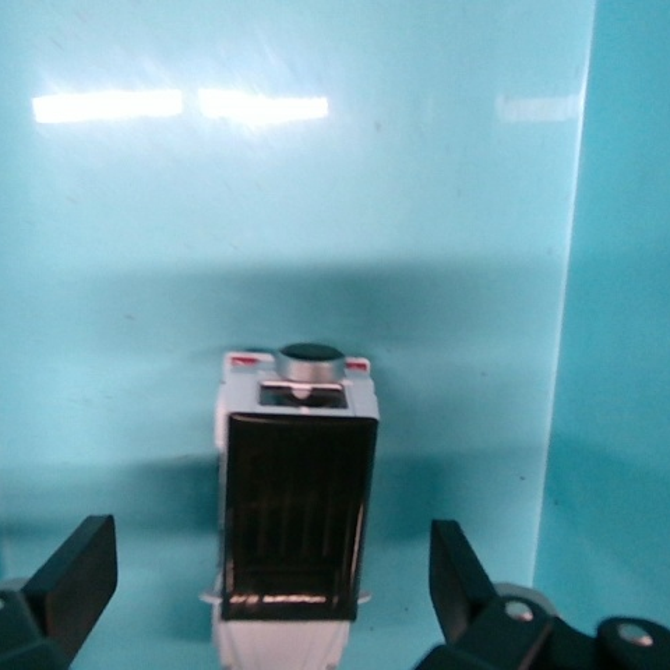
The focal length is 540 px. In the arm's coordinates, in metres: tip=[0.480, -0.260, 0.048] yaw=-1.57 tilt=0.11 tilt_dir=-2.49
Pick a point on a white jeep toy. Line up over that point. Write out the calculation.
White jeep toy: pixel (293, 503)
Where the gripper would land: (277, 533)
Offset right in the picture ≈ 0.005 m
Offset up in the picture ≈ 0.013 m
Picture right, in the arm's axes = (cos(yaw), sin(yaw)) = (cos(-1.57), sin(-1.57)) = (0.001, -1.000)
Picture up, in the arm's axes = (-sin(yaw), cos(yaw)) = (1.000, 0.001)
Move = offset right × picture right + offset up × picture up = 0.005 × (0.001, -1.000) + 0.013 × (1.000, 0.001) = (0.013, -0.005) m
Target = tip + move = (0.480, -0.260) + (0.013, -0.005) = (0.493, -0.265) m
Length of the move = √(0.013² + (-0.005)²) = 0.014 m
Lined up already (within 0.02 m)? 0.014 < 0.02, so yes
